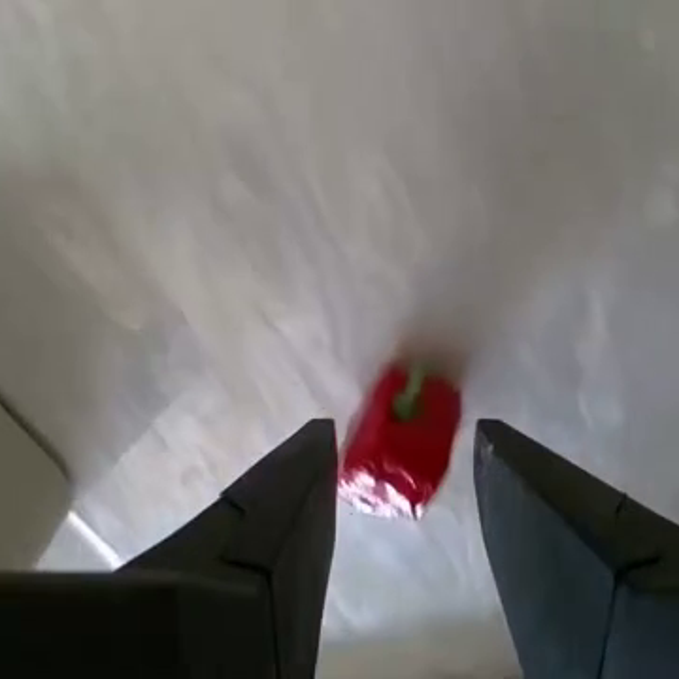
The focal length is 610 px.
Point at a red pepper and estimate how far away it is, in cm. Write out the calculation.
Location: (404, 427)
Endpoints: (382, 514), (418, 368)
Size in the image = √((418 − 382)² + (514 − 368)²) = 150 px
True size ≈ 3.5 cm
Distance from the camera = focal length × true size ÷ size in the image = 610 × 3.5 ÷ 150 = 14.2 cm
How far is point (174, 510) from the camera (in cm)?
20.7
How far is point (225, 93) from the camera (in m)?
0.123
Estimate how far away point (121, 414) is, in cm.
18.5
